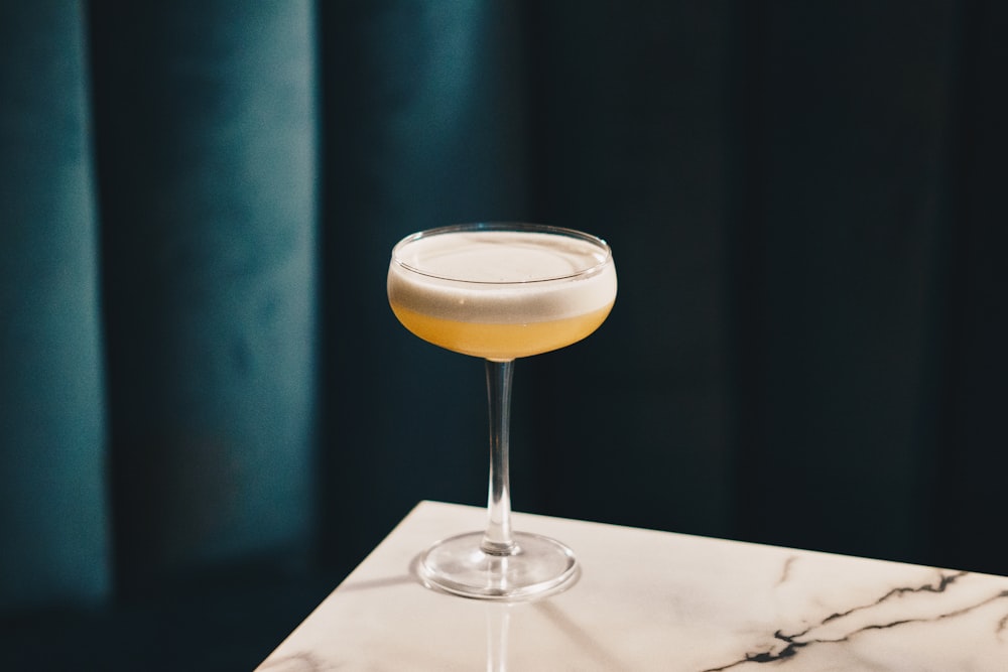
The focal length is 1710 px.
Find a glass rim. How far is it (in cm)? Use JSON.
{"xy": [503, 228], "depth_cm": 77.4}
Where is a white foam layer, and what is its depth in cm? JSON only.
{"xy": [501, 277], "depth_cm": 70.9}
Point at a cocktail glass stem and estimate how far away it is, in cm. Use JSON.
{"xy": [499, 458], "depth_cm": 73.3}
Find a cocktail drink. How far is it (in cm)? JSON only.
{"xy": [499, 329], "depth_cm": 69.6}
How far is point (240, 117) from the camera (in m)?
0.95
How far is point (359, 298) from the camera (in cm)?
102.2
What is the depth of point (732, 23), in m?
0.97
